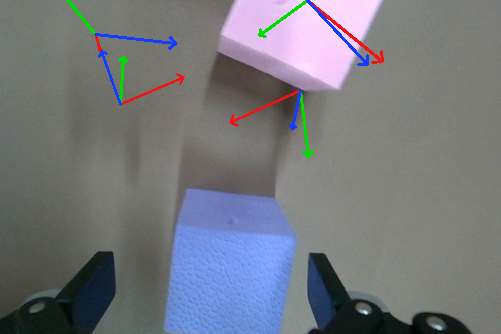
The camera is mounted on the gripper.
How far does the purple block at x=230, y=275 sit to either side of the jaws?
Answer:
10 millimeters to the right
